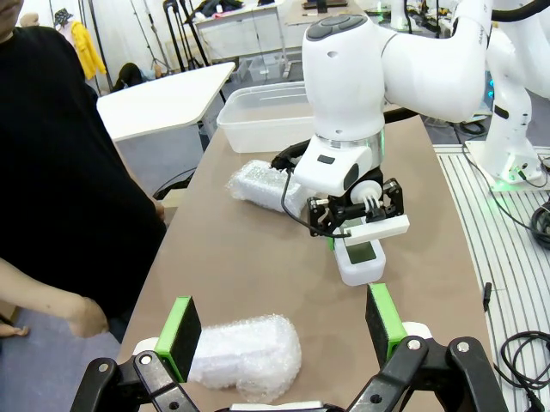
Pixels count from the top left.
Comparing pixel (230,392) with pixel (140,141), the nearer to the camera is pixel (230,392).
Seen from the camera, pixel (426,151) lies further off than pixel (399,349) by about 591 mm.
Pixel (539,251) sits 565 mm from the camera.
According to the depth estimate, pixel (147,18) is 3546 mm from the camera.
